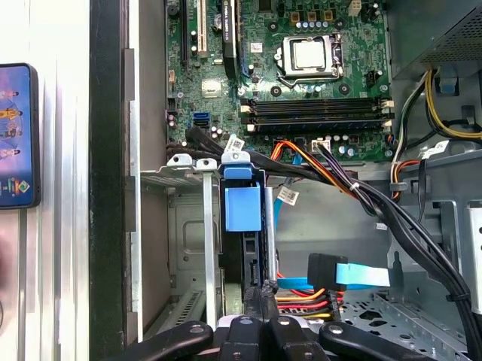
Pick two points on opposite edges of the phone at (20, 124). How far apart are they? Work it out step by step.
Real span ~ 16.4 cm
Edges: (20, 63), (20, 207)
Span in pixels = 207 - 63 = 144 px
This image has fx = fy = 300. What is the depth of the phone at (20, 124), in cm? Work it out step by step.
Depth = focal length * real span / span in pixels = 300 * 16.4 / 144 = 34.2 cm
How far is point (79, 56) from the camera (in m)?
0.349
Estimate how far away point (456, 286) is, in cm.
19.7
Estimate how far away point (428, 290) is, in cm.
27.5
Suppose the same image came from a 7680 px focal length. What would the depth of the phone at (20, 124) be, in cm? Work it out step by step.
Depth = focal length * real span / span in pixels = 7680 * 16.4 / 144 = 874.7 cm
